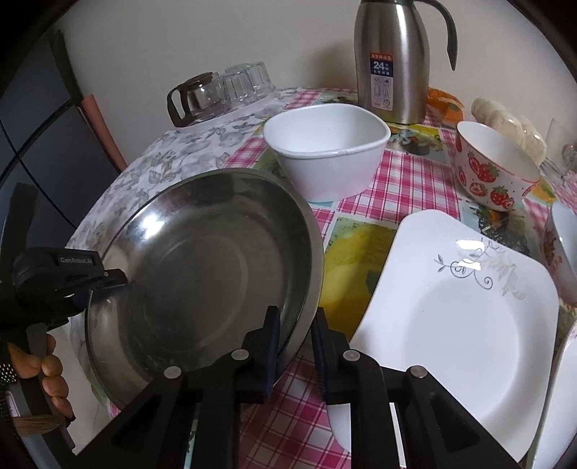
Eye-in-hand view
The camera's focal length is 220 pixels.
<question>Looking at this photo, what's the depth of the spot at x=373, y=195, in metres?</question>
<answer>Close to 0.200 metres.</answer>
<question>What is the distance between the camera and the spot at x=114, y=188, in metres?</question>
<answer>Around 0.347 metres.</answer>
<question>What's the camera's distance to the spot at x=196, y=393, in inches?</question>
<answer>The camera is 2.5 inches from the spot at x=196, y=393.</answer>
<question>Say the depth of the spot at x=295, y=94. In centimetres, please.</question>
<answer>Depth: 41.4 centimetres.</answer>
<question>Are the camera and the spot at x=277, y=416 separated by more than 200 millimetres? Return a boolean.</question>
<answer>false</answer>
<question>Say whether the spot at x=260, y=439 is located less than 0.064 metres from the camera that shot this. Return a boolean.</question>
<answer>false</answer>
